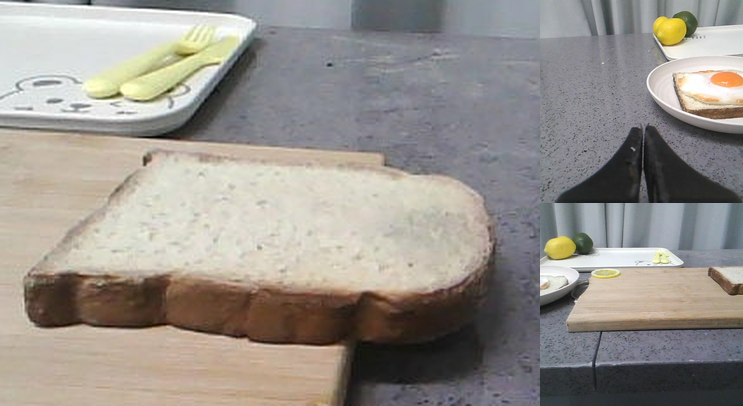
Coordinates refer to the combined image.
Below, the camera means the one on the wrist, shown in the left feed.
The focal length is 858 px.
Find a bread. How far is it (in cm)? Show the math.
Pixel: (268, 243)
Edges: (68, 231), (491, 261)
Apparent size = sqrt((491 - 68)^2 + (261 - 231)^2) = 424 px
Actual size ≈ 13.9 cm
Distance from the camera = focal length * actual size / apparent size = 858 * 13.9 / 424 = 28.1 cm
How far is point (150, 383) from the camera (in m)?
0.239
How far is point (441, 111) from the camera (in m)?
0.532
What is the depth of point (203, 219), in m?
0.297
